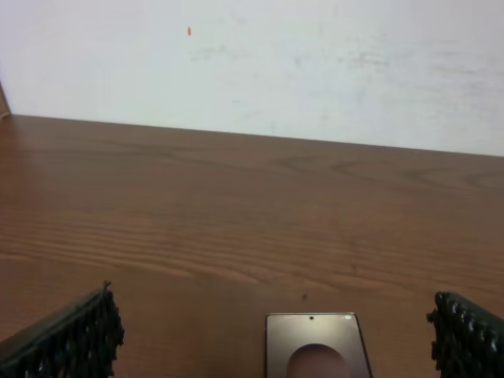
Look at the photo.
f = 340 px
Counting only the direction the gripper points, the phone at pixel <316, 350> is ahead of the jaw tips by 10.6cm.
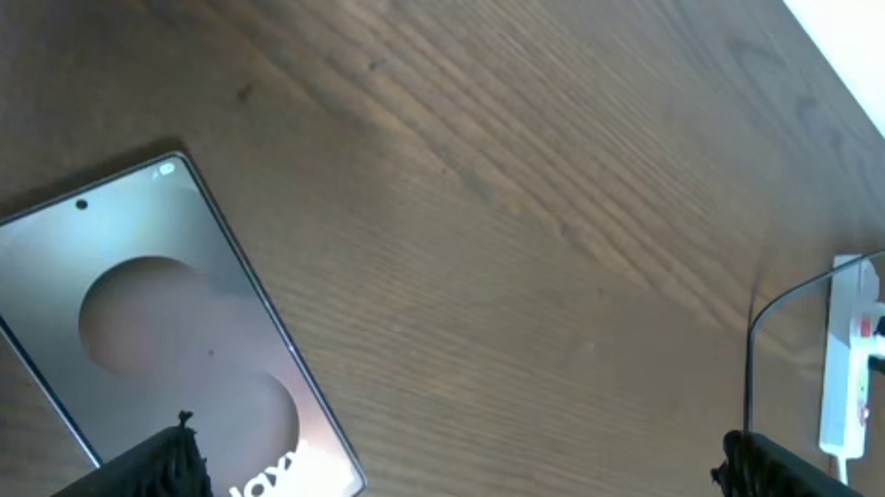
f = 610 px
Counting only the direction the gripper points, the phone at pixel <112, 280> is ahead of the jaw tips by 11.2cm.
